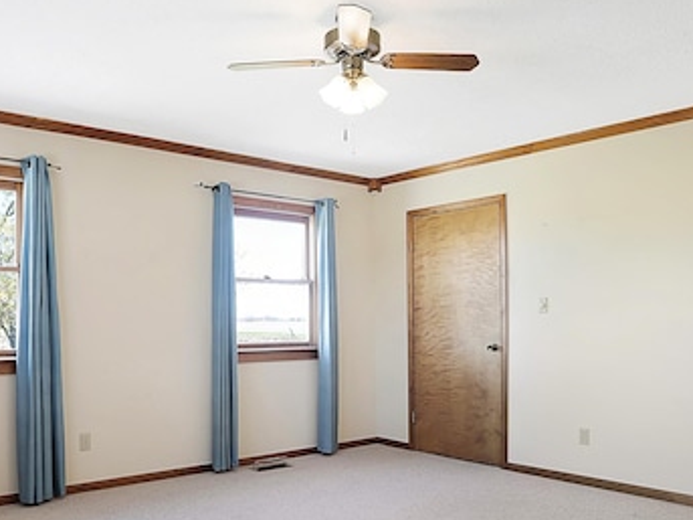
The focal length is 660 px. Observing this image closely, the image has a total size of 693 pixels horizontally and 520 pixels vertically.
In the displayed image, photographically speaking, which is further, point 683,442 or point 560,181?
point 560,181

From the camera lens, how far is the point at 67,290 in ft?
14.4

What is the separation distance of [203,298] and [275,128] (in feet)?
4.63

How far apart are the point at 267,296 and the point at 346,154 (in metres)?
1.33

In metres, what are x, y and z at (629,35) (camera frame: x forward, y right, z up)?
(3.12, 1.30, 1.02)

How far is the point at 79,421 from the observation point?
14.3 feet

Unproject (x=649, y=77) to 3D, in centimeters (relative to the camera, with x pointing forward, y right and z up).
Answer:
(366, 164, 97)

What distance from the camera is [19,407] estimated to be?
405cm

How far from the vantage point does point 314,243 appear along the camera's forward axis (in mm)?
5803

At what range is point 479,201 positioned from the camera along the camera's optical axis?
5378mm

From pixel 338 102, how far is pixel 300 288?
2.92m

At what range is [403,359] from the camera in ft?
19.3

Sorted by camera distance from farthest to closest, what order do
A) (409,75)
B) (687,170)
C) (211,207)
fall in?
(211,207)
(687,170)
(409,75)

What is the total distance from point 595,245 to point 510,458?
1.74m

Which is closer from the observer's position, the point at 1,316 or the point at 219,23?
the point at 219,23

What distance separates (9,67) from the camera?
3468mm

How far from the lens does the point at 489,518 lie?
3.72 meters

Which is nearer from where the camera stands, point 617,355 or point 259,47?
point 259,47

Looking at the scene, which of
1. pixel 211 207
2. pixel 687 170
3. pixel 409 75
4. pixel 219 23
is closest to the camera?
pixel 219 23

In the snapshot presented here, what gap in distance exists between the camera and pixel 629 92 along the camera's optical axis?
12.8 ft

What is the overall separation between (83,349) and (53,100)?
1610mm

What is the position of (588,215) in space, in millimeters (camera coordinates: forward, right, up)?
(4699, 1715, 302)

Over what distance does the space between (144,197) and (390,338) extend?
2531mm
